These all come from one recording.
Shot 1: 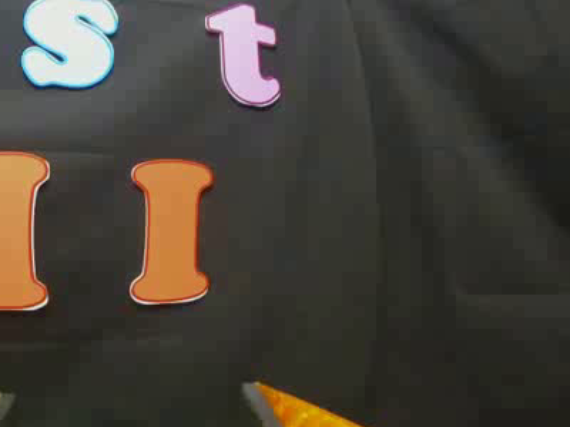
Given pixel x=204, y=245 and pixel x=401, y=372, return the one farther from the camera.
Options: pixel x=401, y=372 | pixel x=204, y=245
pixel x=401, y=372
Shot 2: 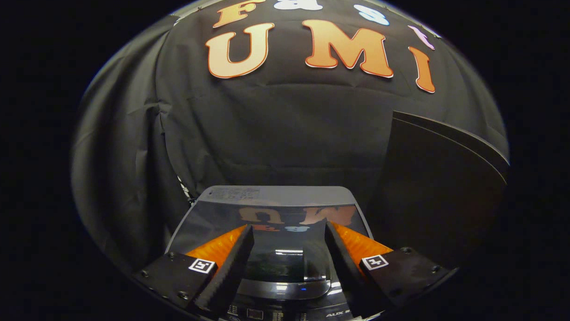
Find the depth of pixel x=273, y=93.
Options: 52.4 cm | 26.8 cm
52.4 cm
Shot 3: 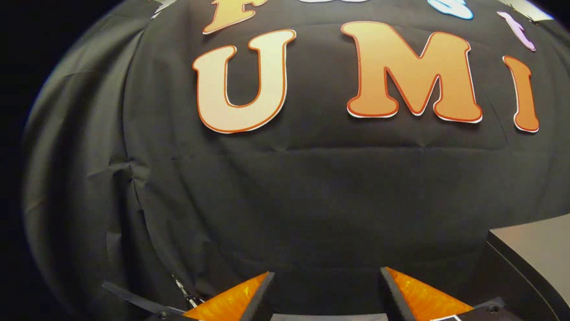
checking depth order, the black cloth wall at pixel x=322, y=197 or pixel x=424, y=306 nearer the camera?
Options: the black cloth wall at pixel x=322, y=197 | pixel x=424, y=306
pixel x=424, y=306
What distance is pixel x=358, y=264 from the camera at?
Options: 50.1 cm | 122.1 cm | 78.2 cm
50.1 cm
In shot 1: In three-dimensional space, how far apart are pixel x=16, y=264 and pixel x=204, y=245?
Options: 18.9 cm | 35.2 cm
35.2 cm
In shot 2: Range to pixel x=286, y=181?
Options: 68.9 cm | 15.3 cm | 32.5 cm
68.9 cm
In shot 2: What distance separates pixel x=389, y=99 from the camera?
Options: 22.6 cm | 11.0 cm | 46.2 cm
46.2 cm
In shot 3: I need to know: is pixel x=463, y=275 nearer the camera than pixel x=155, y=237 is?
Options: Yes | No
Yes
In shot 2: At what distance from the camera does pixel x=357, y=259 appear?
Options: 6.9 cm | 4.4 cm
6.9 cm
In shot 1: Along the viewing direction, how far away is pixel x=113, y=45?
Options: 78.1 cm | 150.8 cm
78.1 cm
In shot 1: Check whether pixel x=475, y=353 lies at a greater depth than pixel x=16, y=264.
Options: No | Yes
Yes
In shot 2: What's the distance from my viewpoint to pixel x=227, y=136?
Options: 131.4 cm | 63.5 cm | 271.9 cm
63.5 cm
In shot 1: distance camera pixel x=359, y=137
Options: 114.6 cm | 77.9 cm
114.6 cm
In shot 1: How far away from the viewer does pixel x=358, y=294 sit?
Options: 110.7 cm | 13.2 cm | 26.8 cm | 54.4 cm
110.7 cm
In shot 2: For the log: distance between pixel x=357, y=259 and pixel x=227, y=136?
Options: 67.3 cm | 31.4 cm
67.3 cm
